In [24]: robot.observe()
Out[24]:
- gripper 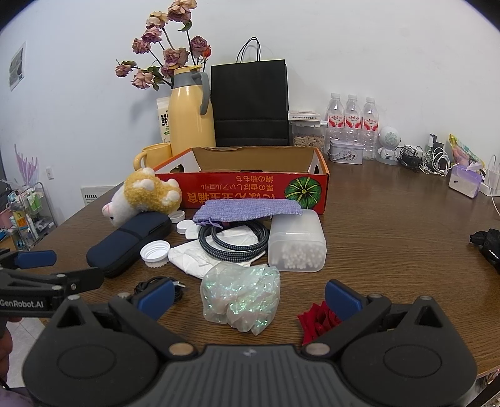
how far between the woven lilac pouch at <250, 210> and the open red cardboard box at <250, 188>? 80 mm
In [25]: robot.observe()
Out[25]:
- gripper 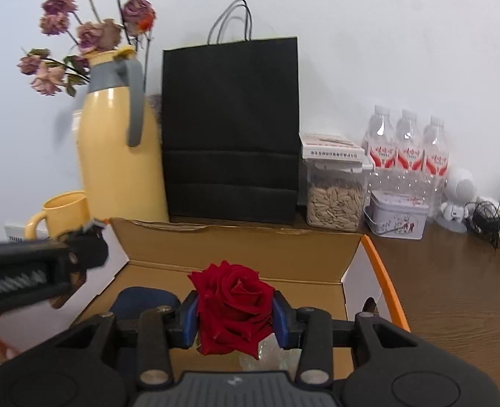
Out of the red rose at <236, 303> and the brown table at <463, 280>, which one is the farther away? The brown table
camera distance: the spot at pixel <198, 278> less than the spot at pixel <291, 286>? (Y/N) Y
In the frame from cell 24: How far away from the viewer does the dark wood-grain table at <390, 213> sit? 376 mm
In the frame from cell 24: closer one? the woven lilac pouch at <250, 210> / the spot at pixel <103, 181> The woven lilac pouch at <250, 210>
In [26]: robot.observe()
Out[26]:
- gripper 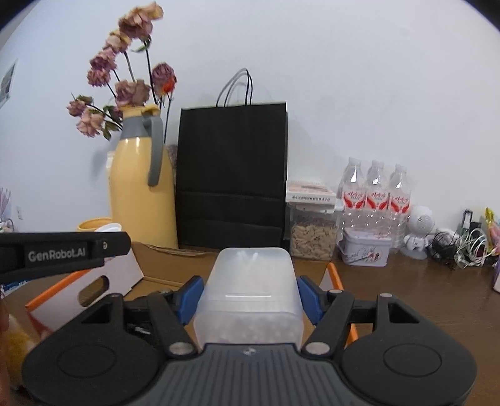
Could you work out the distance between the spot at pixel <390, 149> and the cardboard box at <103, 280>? 670 mm
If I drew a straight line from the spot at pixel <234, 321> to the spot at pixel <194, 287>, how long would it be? 30 mm
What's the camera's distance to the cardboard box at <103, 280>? 288 mm
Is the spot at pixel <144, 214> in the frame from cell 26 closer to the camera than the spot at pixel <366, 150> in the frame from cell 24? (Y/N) Y
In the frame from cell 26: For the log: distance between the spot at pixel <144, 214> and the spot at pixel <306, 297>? 373 mm
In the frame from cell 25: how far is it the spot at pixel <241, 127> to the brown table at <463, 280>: 436 mm
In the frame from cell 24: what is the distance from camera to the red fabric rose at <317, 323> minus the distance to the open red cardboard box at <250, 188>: -204 mm
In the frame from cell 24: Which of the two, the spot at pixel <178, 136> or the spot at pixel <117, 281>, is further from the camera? The spot at pixel <178, 136>
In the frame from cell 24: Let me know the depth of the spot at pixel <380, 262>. 262 mm
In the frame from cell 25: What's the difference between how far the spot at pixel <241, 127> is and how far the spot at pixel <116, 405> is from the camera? 417 mm
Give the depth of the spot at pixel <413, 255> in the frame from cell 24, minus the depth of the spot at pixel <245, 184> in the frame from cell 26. -220 mm
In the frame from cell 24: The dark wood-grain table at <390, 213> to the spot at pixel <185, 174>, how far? 376 mm
